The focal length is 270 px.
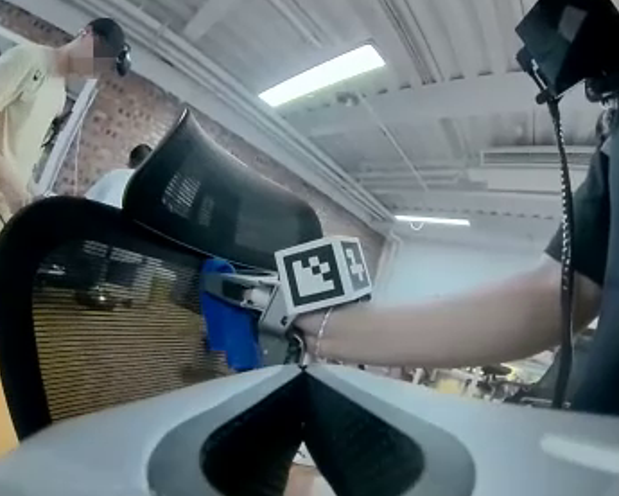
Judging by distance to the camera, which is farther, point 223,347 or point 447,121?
point 447,121

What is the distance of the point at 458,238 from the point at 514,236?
90.2 cm

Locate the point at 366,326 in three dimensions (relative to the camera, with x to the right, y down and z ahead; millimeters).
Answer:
(56, 77, 261)

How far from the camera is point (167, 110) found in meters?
2.389

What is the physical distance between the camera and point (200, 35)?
1883 mm

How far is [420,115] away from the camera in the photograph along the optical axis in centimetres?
224.1

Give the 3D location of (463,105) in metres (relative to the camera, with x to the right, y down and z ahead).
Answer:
(1.318, -1.180, 1.952)

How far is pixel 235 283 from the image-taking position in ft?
1.002

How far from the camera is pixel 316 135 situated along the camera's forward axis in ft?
10.278

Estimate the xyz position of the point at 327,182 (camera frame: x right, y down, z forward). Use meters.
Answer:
(0.281, -1.001, 4.064)

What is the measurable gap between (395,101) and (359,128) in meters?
0.493

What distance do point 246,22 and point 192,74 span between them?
0.750 m

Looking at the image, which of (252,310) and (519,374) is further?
(519,374)

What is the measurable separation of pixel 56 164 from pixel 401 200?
4560mm

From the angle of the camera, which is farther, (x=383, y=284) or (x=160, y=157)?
(x=383, y=284)

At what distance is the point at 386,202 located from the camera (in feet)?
14.919

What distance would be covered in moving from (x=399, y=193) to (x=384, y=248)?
5.423 ft

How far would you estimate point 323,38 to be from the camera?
196.7 centimetres

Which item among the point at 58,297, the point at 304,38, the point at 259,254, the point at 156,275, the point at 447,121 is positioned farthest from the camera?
the point at 447,121

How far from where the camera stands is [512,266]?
3.766 metres

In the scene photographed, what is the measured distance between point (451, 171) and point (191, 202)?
343.2cm

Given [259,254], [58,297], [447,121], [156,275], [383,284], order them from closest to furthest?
[58,297]
[156,275]
[259,254]
[447,121]
[383,284]

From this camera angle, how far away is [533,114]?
1.886m
